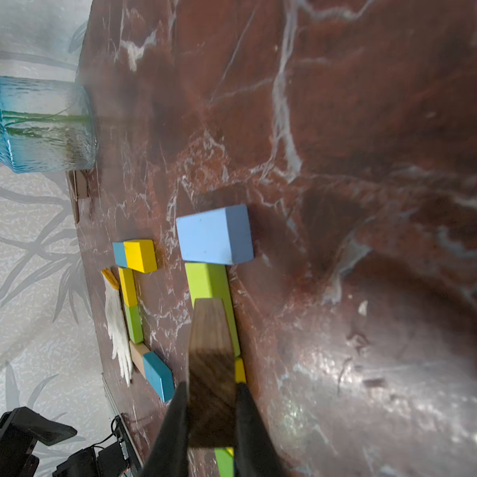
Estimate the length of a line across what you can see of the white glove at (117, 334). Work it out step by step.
Physical size ≈ 19.4 cm
Endpoints: (108, 281), (125, 381)
Apparent size = √((125 - 108)² + (381 - 281)²) = 101 px
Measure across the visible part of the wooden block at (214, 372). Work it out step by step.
Physical size ≈ 1.4 cm
Endpoints: (188, 372), (234, 372)
Apparent size = 234 - 188 = 46 px
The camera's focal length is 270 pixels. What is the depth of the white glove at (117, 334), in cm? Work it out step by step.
Distance from the camera = focal length · physical size / apparent size = 270 · 19.4 / 101 = 51.9 cm
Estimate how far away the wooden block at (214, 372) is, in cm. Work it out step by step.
Distance from the camera = focal length · physical size / apparent size = 270 · 1.4 / 46 = 8.2 cm
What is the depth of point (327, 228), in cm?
10.8
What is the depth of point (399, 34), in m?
0.078
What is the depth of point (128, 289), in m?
0.361
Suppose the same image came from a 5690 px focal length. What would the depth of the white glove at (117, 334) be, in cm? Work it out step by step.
Distance from the camera = focal length · physical size / apparent size = 5690 · 19.4 / 101 = 1092.9 cm
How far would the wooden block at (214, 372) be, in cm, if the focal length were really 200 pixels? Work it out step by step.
Distance from the camera = focal length · physical size / apparent size = 200 · 1.4 / 46 = 6.1 cm
